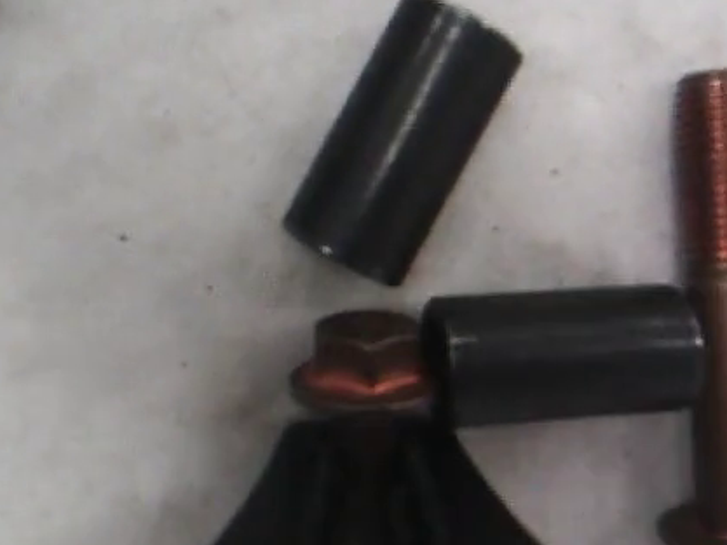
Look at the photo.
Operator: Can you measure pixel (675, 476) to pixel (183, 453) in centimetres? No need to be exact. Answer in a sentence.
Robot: The segment joining pixel (675, 476) and pixel (183, 453) has a length of 7 cm.
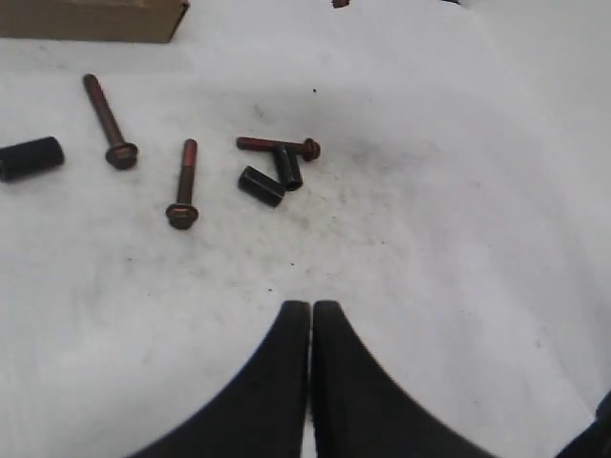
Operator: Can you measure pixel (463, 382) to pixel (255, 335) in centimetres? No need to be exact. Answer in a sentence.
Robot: The segment joining pixel (463, 382) and pixel (255, 335) has a length of 18 cm.
